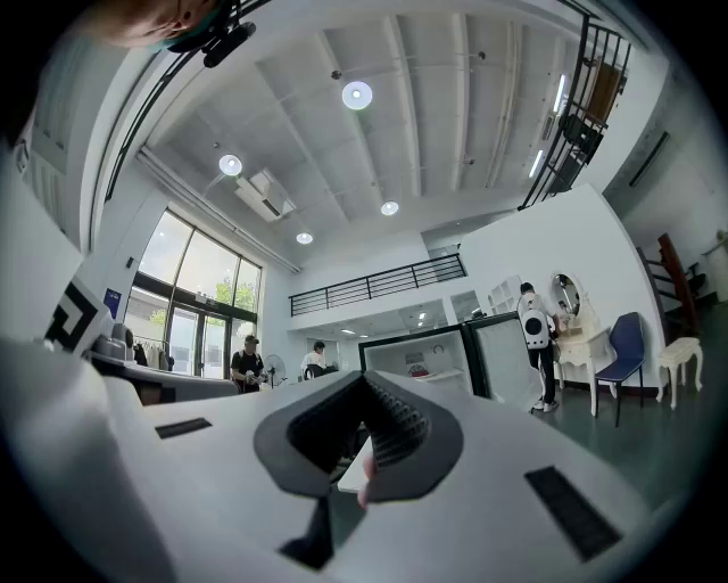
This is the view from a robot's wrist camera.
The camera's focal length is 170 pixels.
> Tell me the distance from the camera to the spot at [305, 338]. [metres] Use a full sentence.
From the lens, the spot at [305, 338] is about 5.57m away.
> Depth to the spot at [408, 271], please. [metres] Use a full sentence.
From where the picture was taken, the spot at [408, 271] is about 4.81m away.
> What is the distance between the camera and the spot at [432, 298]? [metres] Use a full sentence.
From the lens, the spot at [432, 298] is about 4.33m away.
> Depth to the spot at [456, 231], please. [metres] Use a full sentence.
Measured from the camera, the spot at [456, 231] is 4.93m away.
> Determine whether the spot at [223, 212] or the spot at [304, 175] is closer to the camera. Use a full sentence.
Between the spot at [223, 212] and the spot at [304, 175], the lens is nearest to the spot at [223, 212].
